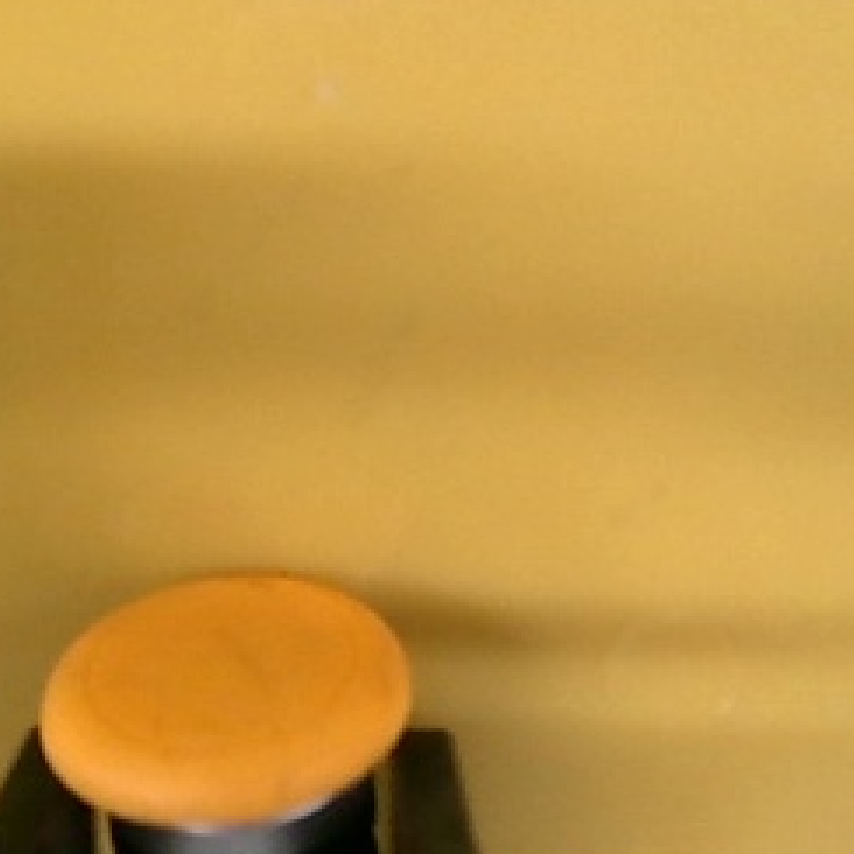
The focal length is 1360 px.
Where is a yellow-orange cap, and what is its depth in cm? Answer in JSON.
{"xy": [229, 701], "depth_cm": 14.0}
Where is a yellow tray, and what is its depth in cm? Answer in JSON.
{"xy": [617, 89], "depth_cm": 14.3}
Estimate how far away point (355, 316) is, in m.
0.15
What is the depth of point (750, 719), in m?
0.17
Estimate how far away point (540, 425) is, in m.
0.15
